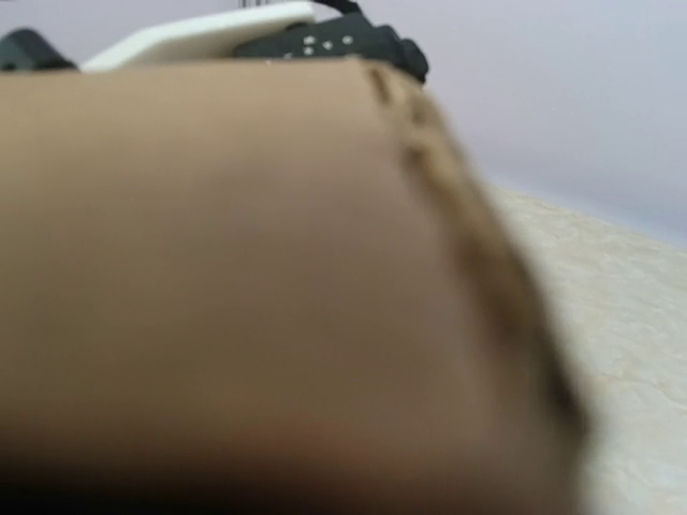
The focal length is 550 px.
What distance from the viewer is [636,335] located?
1.042 feet

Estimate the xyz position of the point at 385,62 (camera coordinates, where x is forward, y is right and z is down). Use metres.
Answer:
(0.132, 0.012, -0.049)

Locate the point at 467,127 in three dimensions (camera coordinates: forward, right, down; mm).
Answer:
(593, 144, -146)

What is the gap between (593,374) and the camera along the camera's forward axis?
0.934 ft

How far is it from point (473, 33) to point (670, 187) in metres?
0.254

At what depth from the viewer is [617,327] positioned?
32.4cm

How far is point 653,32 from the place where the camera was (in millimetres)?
421

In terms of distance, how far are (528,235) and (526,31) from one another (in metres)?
0.220

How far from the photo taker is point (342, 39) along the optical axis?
0.128m

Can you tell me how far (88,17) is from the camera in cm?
70.0

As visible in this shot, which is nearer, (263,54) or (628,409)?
(263,54)

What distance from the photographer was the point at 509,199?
507 mm

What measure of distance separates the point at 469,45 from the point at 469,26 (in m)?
0.021

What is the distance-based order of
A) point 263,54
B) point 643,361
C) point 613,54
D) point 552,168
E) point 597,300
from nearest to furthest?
1. point 263,54
2. point 643,361
3. point 597,300
4. point 613,54
5. point 552,168

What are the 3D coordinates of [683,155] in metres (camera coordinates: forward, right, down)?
(0.438, 0.310, -0.092)

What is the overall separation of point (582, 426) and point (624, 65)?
356 millimetres

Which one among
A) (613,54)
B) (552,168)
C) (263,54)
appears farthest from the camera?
(552,168)

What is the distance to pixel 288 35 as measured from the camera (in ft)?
0.425

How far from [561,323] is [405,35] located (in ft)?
1.363

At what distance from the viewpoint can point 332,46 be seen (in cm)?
12.7

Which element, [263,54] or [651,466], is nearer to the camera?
[263,54]

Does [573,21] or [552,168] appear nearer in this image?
[573,21]

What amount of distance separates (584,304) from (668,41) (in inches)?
10.23
